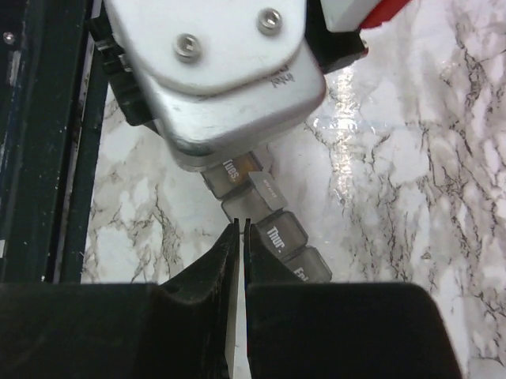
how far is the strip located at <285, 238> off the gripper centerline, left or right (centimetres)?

That's 2.6 centimetres right.

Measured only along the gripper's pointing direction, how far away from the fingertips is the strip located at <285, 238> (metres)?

0.030 metres along the approach axis.

